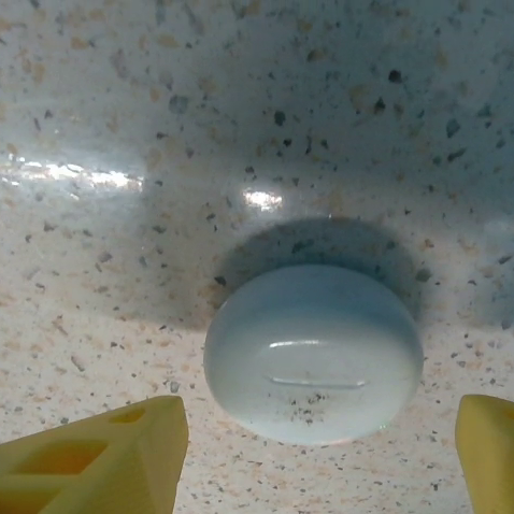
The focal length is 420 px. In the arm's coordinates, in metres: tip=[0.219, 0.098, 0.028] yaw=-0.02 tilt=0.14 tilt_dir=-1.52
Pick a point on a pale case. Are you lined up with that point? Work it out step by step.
Pale case: at (313, 354)
Spot straight below the gripper: (320, 416)
Gap right in the image ≈ 0.000 m
Gap up in the image ≈ 0.020 m
Image right, in the arm's axes = (cos(yaw), sin(yaw)) = (cos(-0.02), sin(-0.02)) = (1.000, -0.020)
Image up, in the arm's axes = (-sin(yaw), cos(yaw)) = (0.020, 1.000)
Move = gap right × image right + gap up × image up = 0.000 × (1.000, -0.020) + 0.020 × (0.020, 1.000) = (0.000, 0.020) m
Target = tip + move = (0.219, 0.098) + (0.000, 0.020) = (0.219, 0.118) m
Distance to move = √(0.000² + 0.020²) = 0.02000 m
Lined up (within 0.02 m)? 0.02000 ≥ 0.02, so no
